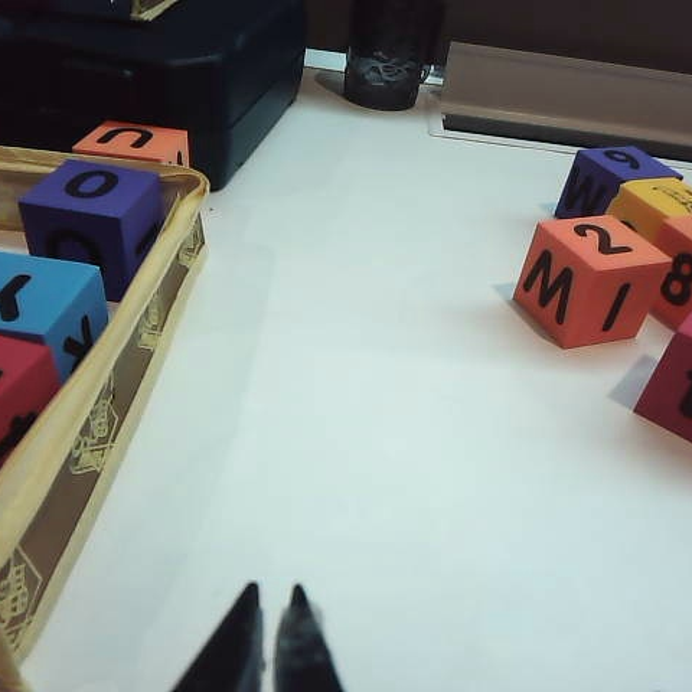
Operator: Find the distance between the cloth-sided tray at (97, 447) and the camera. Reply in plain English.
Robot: Depth: 0.245 m.
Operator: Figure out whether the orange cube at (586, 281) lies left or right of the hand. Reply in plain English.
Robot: That's right.
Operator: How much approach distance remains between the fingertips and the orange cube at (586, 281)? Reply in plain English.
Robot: Still 0.241 m.
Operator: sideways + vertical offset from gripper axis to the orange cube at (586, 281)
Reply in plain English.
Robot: The gripper should go 0.131 m right and 0.051 m down.
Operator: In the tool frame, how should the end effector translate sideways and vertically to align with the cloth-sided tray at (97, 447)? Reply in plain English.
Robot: You'd move 0.082 m left and 0.072 m down.
